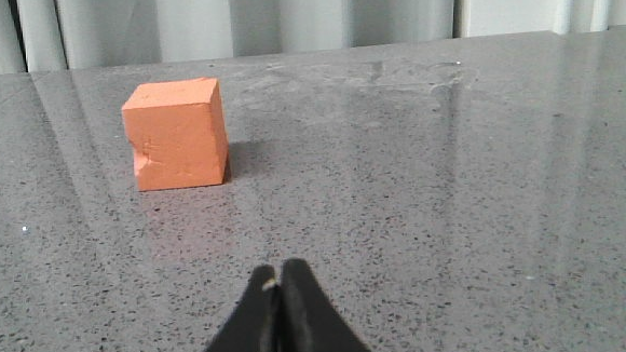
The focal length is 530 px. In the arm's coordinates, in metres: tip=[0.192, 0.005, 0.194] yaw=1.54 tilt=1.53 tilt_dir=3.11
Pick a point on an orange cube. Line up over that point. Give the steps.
Orange cube: at (174, 118)
Where the gripper would land: below the image
Gap right in the image ≈ -0.075 m
Gap up in the image ≈ 0.240 m
Image right, in the arm's axes = (cos(yaw), sin(yaw)) = (cos(1.54), sin(1.54)) = (0.031, 1.000)
Image up, in the arm's axes = (-sin(yaw), cos(yaw)) = (-1.000, 0.031)
Move = gap right · image right + gap up · image up = -0.075 · (0.031, 1.000) + 0.240 · (-1.000, 0.031) = (-0.242, -0.068) m
Goal = tip + move = (0.192, 0.005) + (-0.242, -0.068) = (-0.050, -0.063) m
Distance to move = √((-0.242)² + (-0.068)²) = 0.251 m
Lined up to begin with (within 0.02 m)? 0.251 ≥ 0.02, so no
